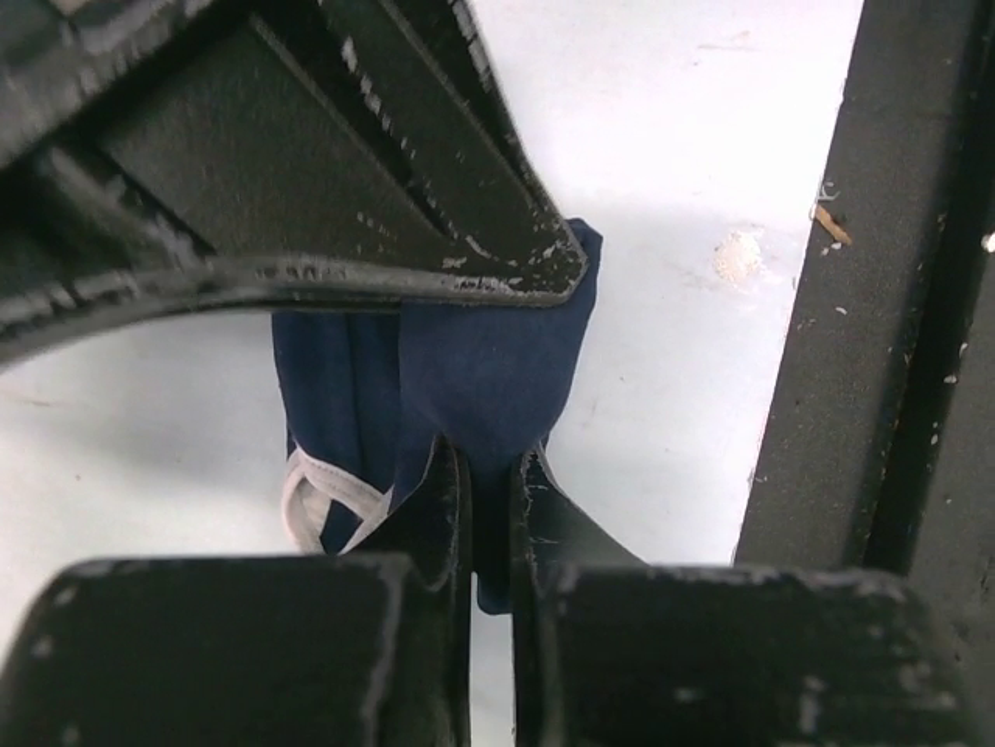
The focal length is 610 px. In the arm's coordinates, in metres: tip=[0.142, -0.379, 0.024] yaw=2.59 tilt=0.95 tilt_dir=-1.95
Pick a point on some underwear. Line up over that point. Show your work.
Underwear: at (490, 350)
Where the gripper would land: (509, 446)
Error right in the image: about 0.006 m (measured parallel to the ground, though from here the point appears left of the landing spot)
Error up in the image: about 0.023 m
Image right, in the arm's axes = (cos(yaw), sin(yaw)) = (cos(2.59), sin(2.59)) = (-0.852, 0.524)
Image up, in the arm's axes = (-sin(yaw), cos(yaw)) = (-0.524, -0.852)
Move = error right * image right + error up * image up = 0.006 * (-0.852, 0.524) + 0.023 * (-0.524, -0.852) = (-0.017, -0.016) m
Target = tip + move = (0.142, -0.379) + (-0.017, -0.016) = (0.125, -0.395) m
Length of the move = sqrt((-0.017)^2 + (-0.016)^2) = 0.023 m
Lined up before the move (within 0.02 m)? 0.023 >= 0.02, so no
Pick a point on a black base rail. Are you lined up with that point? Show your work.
Black base rail: at (871, 312)
Where the gripper would land: (509, 446)
Error right in the image: about 0.094 m
Error up in the image: about 0.034 m
Image right, in the arm's axes = (cos(yaw), sin(yaw)) = (cos(2.59), sin(2.59)) = (-0.852, 0.524)
Image up, in the arm's axes = (-sin(yaw), cos(yaw)) = (-0.524, -0.852)
Move = error right * image right + error up * image up = 0.094 * (-0.852, 0.524) + 0.034 * (-0.524, -0.852) = (-0.098, 0.020) m
Target = tip + move = (0.142, -0.379) + (-0.098, 0.020) = (0.044, -0.359) m
Length of the move = sqrt((-0.098)^2 + 0.020^2) = 0.100 m
Lined up (within 0.02 m)? 0.100 >= 0.02, so no
